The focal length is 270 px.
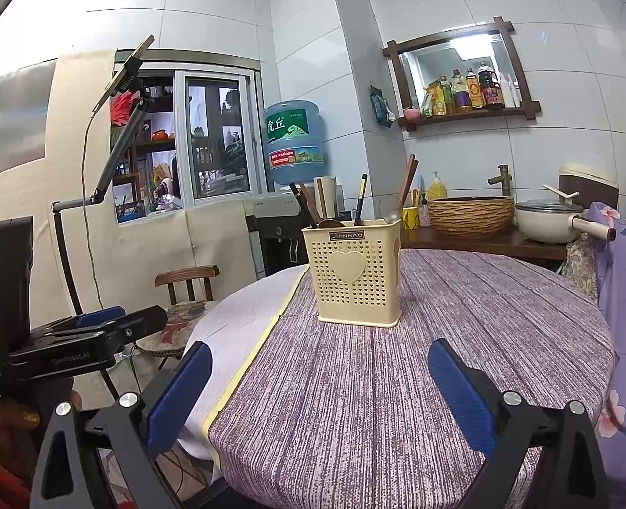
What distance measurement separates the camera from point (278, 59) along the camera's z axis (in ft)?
4.176

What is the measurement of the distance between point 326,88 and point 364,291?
1.120 metres

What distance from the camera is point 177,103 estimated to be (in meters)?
0.961

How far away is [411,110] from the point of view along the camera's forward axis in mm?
1154

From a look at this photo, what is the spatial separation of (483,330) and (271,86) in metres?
1.501

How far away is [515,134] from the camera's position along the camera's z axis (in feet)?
2.947

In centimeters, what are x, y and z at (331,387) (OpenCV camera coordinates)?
(2.0, 14.3, 26.8)

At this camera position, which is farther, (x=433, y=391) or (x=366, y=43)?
(x=366, y=43)

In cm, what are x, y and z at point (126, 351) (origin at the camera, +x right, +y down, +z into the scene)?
(-69.0, 34.5, 77.2)

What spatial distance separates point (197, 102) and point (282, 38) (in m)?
0.669

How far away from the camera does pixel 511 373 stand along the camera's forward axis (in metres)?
0.215

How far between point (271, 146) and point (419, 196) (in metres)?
0.759

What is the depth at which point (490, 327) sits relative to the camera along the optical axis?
0.312 meters

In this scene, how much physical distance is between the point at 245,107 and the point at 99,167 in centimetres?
77.6

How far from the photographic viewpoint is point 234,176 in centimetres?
126.1

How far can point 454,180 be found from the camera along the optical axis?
1.185 meters

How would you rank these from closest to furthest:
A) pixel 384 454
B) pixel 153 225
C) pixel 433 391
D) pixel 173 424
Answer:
pixel 173 424 → pixel 384 454 → pixel 433 391 → pixel 153 225

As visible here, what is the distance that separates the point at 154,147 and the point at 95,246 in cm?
54.6

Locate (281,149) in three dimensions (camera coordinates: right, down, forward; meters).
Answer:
(-0.134, -0.447, 1.083)

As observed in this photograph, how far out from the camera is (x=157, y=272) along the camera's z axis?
0.949 m

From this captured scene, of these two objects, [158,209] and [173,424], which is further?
[158,209]

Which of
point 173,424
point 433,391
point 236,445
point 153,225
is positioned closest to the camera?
point 173,424
